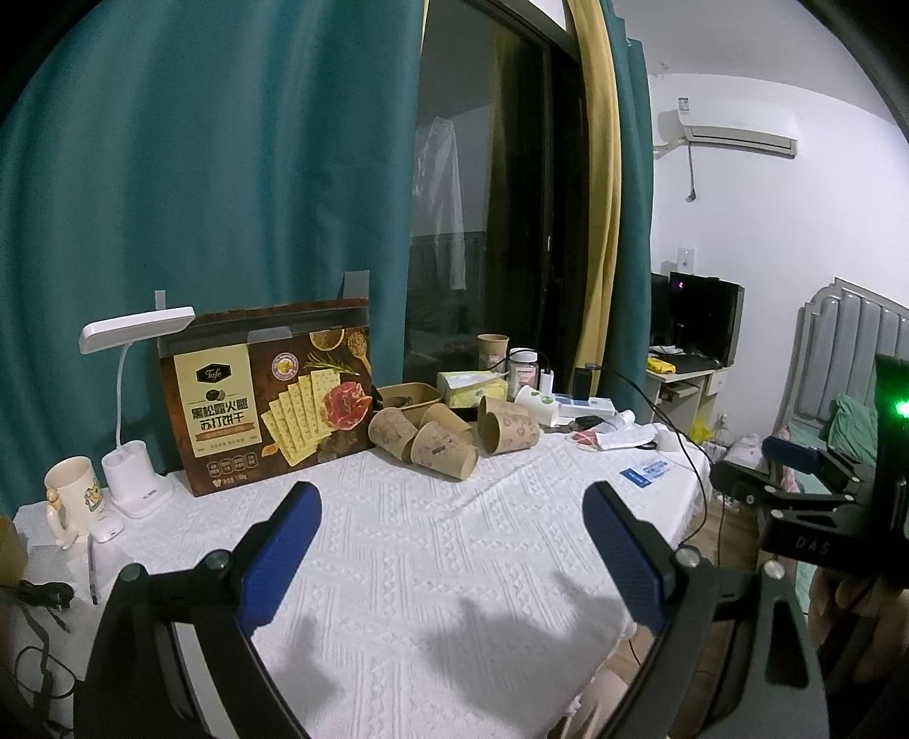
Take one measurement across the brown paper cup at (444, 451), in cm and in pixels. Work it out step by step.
Physical size ≈ 5.7 cm
Opposite edges: (434, 470), (454, 436)
Size in the image = √((454 − 434)² + (470 − 436)²) = 39 px
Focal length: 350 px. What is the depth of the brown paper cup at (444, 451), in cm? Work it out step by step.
Distance = focal length × physical size / size in the image = 350 × 5.7 / 39 = 51.2 cm
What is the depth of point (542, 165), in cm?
109.4
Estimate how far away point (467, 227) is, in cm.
139.8
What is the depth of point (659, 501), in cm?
44.2
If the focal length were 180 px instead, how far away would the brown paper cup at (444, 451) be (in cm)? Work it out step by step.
Distance = focal length × physical size / size in the image = 180 × 5.7 / 39 = 26.3 cm
